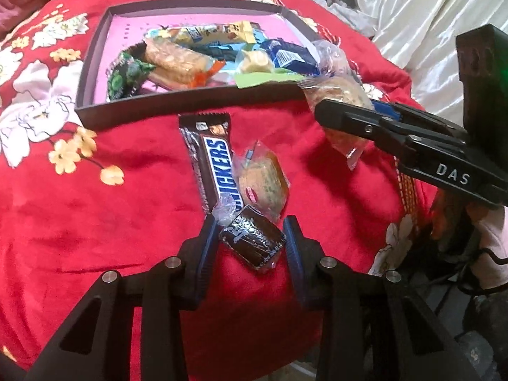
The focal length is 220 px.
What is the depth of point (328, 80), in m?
0.146
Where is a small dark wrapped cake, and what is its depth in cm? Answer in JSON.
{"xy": [252, 241], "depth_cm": 10.5}
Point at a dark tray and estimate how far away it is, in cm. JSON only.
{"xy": [92, 79], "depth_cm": 15.5}
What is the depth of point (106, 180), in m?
0.127
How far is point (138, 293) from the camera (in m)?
0.061
